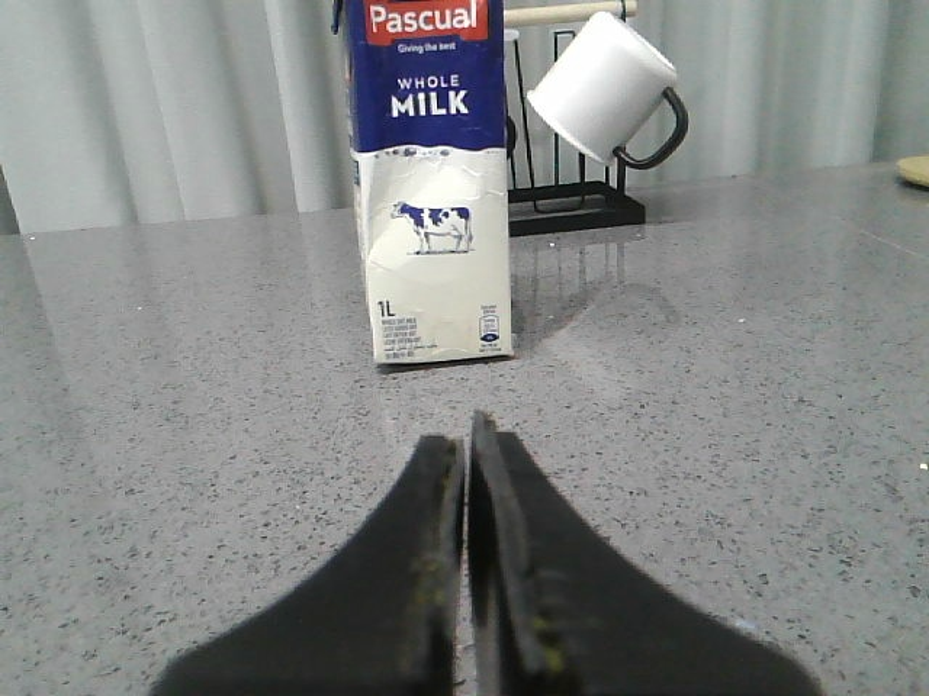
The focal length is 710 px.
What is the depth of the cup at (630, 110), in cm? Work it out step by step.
Actual size ≈ 11.5 cm
Endpoints: (562, 53), (676, 148)
Size in pixels = √((676 − 562)² + (148 − 53)²) = 148 px
Distance = focal length × actual size / size in pixels = 710 × 11.5 / 148 = 55.2 cm
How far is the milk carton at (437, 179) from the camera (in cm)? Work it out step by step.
Actual size ≈ 7.2 cm
Endpoints: (354, 182), (505, 177)
Size in pixels = √((505 − 354)² + (182 − 177)²) = 151 px
Distance = focal length × actual size / size in pixels = 710 × 7.2 / 151 = 33.9 cm
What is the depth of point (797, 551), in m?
0.227
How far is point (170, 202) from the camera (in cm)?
75.4
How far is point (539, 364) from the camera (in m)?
0.367
